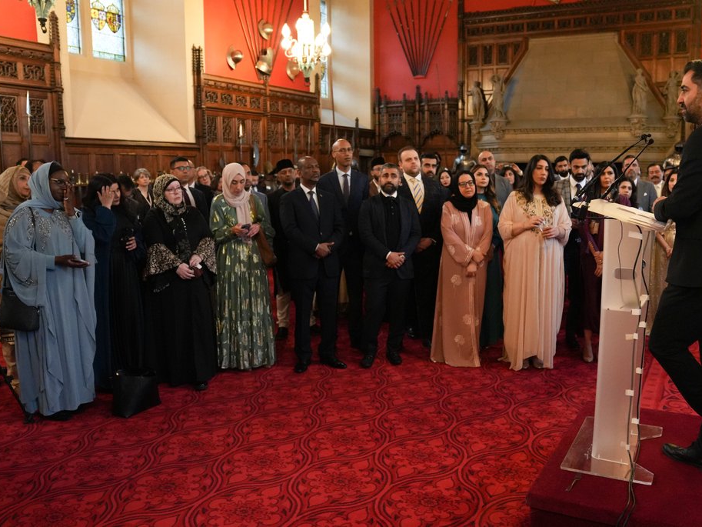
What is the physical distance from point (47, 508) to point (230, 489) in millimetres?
803

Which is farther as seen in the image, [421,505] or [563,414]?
[563,414]

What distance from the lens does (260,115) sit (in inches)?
471

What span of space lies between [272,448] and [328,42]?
12.5 metres

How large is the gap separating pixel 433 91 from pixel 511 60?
1931mm

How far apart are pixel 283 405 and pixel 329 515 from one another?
4.55 ft

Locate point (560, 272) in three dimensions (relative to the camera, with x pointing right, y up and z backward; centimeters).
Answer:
(161, -7, -452)

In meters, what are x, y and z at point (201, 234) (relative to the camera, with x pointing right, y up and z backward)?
(-1.07, 0.21, -4.36)

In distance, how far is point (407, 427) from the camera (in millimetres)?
3544

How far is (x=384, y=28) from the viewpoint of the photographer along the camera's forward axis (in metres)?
14.3

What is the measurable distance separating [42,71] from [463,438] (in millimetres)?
8134

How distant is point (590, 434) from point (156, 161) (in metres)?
9.00

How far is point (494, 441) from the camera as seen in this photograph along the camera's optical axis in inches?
131

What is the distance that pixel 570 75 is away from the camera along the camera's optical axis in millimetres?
12165

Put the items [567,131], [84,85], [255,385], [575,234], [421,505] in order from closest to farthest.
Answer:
[421,505] → [255,385] → [575,234] → [84,85] → [567,131]

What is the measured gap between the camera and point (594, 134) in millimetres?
11766

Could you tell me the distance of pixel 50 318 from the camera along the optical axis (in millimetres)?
3689

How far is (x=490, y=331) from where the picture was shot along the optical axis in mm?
4988

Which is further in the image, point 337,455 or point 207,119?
point 207,119

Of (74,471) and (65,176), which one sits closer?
(74,471)

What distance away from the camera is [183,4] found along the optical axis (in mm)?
10141

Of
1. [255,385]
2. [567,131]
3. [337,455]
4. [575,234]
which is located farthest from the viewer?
[567,131]

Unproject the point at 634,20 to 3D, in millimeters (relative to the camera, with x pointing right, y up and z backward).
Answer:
(5785, 4957, -11849)
